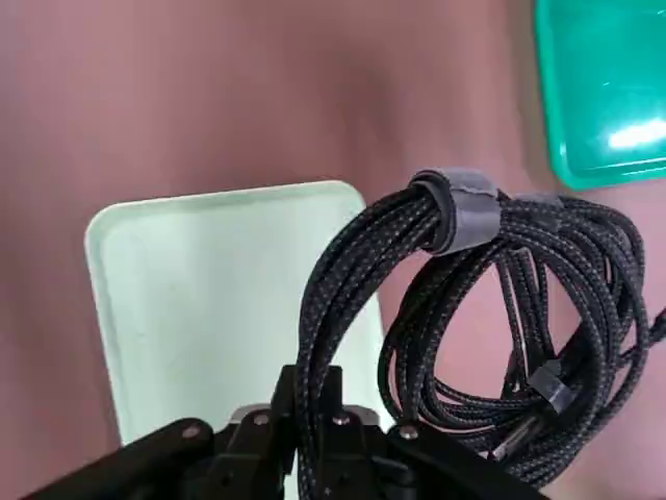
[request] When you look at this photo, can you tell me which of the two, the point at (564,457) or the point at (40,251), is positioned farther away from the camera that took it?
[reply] In terms of distance to the camera, between the point at (564,457) and the point at (40,251) the larger belongs to the point at (40,251).
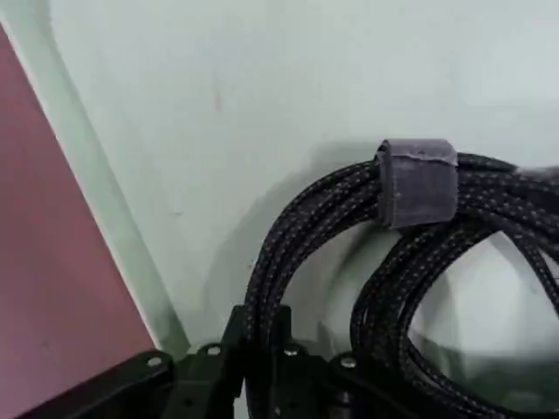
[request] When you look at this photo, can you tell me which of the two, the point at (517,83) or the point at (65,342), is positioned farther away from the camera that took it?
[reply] In terms of distance to the camera, between the point at (517,83) and the point at (65,342) the larger belongs to the point at (65,342).
